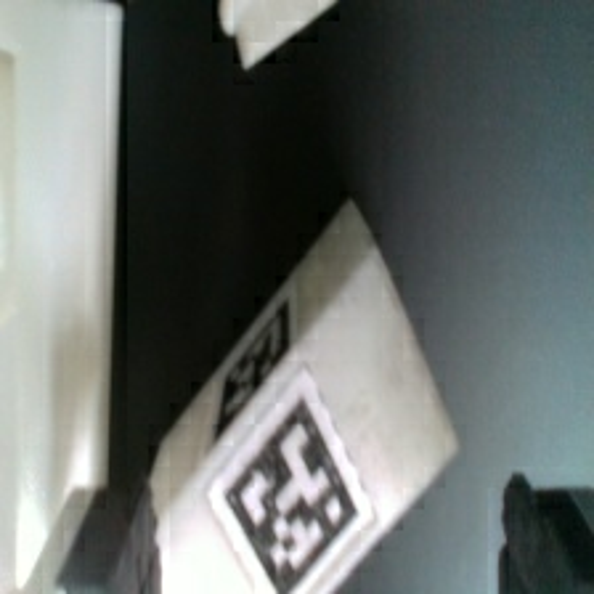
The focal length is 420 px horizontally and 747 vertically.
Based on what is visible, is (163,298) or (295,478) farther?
(163,298)

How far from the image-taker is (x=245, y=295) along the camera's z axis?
109 mm

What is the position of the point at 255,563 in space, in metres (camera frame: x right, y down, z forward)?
(-0.010, 0.033, 0.090)

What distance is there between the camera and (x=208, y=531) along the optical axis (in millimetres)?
88

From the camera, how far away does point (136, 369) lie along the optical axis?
0.364 feet

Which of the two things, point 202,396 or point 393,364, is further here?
point 202,396

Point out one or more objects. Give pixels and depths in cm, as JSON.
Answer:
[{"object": "tagged white leg", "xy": [340, 372], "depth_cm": 8.1}]

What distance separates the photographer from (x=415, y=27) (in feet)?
0.330

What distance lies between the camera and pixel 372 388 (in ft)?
0.269

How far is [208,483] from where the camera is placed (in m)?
0.086

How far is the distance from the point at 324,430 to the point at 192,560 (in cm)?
3.3

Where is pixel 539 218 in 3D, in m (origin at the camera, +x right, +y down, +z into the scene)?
(0.063, -0.011, 0.111)

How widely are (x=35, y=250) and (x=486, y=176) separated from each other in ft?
0.333

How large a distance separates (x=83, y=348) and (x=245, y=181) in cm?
4.2

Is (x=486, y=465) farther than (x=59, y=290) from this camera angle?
Yes

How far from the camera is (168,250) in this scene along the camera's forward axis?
106mm

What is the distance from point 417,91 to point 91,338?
8.4 cm

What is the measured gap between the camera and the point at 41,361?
7.9 cm
